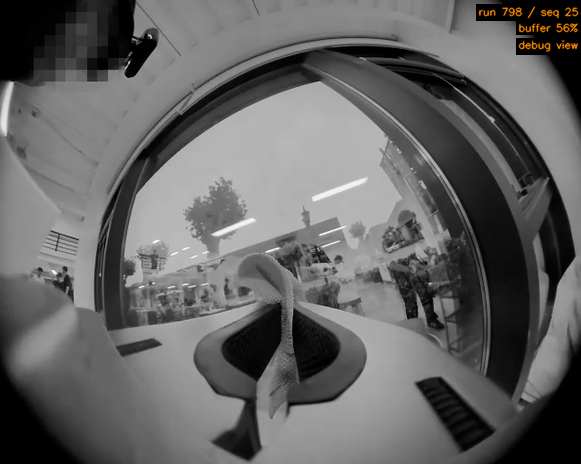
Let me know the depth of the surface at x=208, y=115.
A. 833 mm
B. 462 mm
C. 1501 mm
A.
